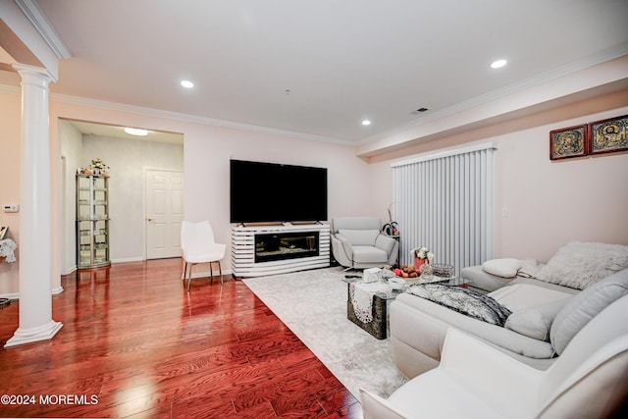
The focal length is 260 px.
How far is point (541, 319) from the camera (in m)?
1.263
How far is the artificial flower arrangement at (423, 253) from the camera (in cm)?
316.0
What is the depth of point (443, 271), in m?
2.977
